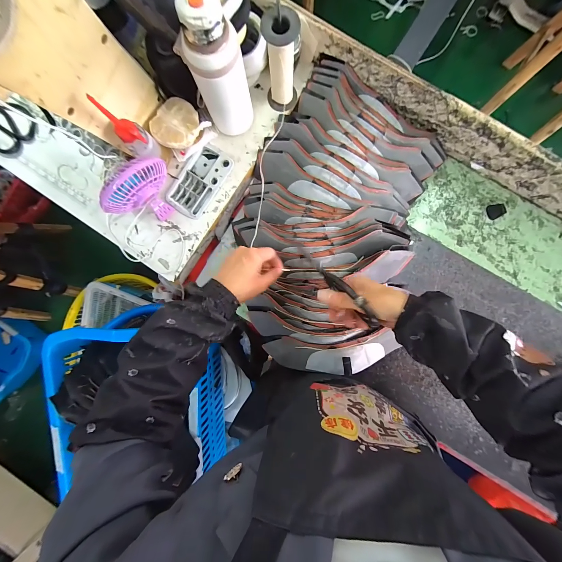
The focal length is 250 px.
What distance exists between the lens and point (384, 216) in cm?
45.1

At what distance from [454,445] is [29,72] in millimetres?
844

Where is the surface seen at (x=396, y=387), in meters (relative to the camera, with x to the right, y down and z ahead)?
(0.226, 0.209, 0.488)

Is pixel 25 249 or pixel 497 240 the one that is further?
pixel 25 249

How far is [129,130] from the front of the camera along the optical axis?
0.399 meters

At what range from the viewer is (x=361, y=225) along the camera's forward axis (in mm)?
449

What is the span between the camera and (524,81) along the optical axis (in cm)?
99.7

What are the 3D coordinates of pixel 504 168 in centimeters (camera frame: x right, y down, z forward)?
(43.4, -21.9, 48.4)

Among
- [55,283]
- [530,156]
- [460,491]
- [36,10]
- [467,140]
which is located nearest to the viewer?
[460,491]

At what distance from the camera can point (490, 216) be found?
0.521 m

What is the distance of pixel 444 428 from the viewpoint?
483mm

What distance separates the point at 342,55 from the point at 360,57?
0.111 feet

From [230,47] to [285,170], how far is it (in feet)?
0.672

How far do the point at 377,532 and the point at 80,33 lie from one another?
0.574m

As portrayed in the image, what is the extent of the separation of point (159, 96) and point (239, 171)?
0.186m

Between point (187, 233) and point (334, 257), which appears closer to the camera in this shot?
point (334, 257)

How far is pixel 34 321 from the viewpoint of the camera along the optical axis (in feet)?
4.217

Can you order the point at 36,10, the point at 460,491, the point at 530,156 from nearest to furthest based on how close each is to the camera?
1. the point at 460,491
2. the point at 36,10
3. the point at 530,156

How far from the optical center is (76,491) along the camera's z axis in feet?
0.686

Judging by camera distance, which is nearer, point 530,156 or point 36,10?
point 36,10

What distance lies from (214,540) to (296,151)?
55.6 centimetres

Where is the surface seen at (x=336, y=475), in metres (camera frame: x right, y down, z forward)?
(0.047, 0.162, 0.207)

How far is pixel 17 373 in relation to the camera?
1154 millimetres
